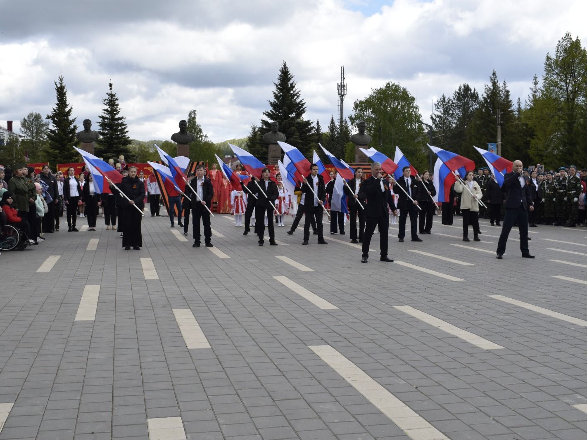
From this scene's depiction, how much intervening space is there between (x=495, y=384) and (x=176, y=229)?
1745 cm

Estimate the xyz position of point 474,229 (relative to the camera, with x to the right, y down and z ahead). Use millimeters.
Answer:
(4822, 259, 18297)

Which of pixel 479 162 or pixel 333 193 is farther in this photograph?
pixel 479 162

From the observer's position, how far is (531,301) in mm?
9190

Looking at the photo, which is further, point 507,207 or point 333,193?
point 333,193

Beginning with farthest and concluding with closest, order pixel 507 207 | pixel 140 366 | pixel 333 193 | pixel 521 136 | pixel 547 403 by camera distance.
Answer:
1. pixel 521 136
2. pixel 333 193
3. pixel 507 207
4. pixel 140 366
5. pixel 547 403

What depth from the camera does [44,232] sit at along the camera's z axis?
2037 centimetres

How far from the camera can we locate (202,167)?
17.8 metres

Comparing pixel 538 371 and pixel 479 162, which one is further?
pixel 479 162

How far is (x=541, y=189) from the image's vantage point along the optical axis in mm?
24733

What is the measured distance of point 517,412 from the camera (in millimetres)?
4708

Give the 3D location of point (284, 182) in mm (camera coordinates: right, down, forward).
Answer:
(-238, -1022, 18749)

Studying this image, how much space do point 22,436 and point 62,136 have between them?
63769 mm

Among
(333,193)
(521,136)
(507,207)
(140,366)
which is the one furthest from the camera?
(521,136)

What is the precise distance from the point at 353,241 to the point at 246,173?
28.8 ft

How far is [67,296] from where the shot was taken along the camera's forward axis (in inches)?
374

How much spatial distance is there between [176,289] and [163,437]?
6031 millimetres

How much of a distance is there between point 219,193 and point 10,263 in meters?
17.7

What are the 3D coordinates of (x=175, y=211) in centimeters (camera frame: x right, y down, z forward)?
(-442, -30, 2574)

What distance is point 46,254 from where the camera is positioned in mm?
14959

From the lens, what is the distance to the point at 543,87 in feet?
205

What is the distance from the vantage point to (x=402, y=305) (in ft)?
29.1

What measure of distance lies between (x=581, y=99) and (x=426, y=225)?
44211 millimetres
